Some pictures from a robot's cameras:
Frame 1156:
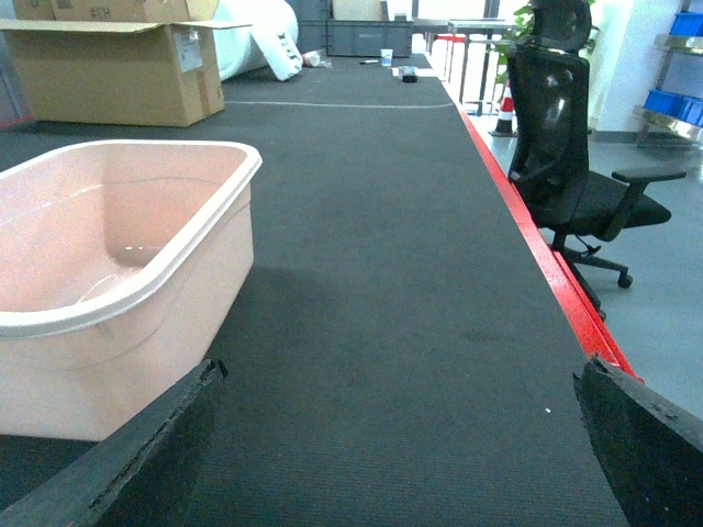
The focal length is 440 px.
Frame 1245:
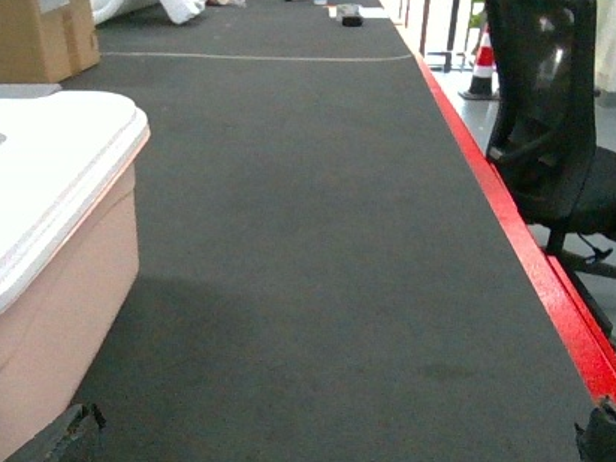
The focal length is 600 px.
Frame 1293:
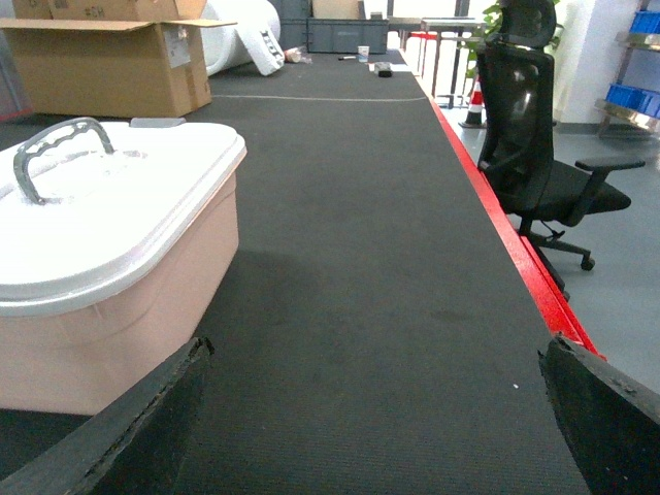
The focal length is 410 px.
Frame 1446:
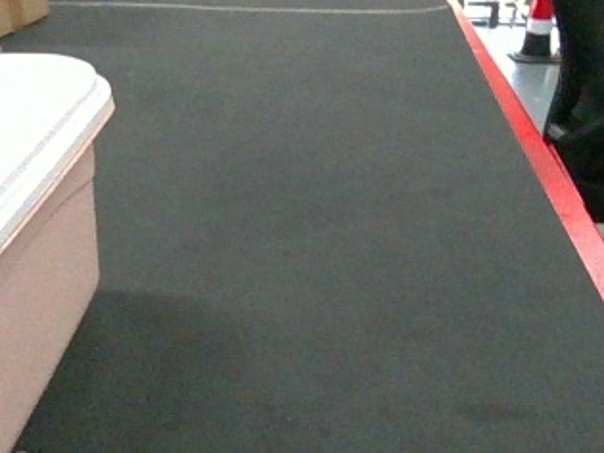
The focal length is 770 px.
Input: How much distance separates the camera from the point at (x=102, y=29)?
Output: 133.1 centimeters.
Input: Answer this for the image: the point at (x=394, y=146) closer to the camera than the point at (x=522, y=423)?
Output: No.
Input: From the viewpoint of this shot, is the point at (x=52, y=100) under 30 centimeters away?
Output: No.
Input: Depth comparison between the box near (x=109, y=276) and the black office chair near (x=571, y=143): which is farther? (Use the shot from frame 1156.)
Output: The black office chair.
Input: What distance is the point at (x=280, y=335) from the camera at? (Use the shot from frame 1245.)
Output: 48.3 centimeters.
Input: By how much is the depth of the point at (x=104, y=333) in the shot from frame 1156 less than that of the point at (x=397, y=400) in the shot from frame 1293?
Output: 10.1 centimeters.
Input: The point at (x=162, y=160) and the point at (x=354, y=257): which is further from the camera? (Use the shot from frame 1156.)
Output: The point at (x=354, y=257).
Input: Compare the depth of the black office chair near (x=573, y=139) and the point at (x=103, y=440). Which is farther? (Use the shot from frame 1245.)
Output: The black office chair near (x=573, y=139).
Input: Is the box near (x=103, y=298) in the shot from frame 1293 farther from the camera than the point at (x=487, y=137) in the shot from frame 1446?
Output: No.
